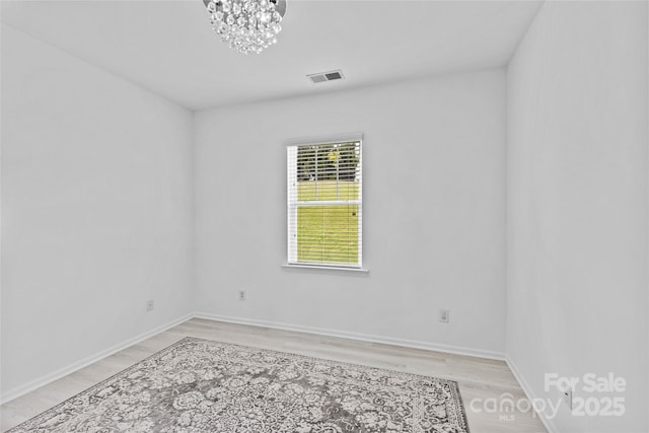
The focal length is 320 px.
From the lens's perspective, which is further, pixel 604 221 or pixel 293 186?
pixel 293 186

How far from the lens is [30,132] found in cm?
242

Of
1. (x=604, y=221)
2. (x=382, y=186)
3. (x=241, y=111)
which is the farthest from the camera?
(x=241, y=111)

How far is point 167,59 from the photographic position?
2.78 m

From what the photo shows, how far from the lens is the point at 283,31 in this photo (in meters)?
2.37

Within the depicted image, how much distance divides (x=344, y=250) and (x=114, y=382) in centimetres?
231

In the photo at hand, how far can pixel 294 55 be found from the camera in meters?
2.70

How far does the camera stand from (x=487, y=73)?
2951 mm

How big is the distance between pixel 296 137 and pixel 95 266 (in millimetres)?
2342

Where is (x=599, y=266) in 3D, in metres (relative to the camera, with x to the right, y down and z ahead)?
(1.20, 0.22, 1.40)

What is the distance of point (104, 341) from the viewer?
3014mm

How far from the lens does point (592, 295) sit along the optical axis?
145 cm

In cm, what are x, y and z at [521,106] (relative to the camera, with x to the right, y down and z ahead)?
(152, -84, 246)

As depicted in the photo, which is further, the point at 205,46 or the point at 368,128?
the point at 368,128

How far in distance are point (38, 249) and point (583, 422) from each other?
12.0 feet

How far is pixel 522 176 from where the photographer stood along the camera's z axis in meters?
2.44

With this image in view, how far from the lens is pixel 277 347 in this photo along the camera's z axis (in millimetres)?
3209

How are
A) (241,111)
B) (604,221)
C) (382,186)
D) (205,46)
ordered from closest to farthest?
(604,221)
(205,46)
(382,186)
(241,111)

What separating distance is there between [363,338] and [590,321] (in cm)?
223

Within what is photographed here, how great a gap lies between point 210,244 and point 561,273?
3.61 meters

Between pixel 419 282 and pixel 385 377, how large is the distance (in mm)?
992

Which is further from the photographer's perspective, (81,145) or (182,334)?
(182,334)

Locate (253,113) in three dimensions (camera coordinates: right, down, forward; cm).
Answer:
(-86, -124, 385)
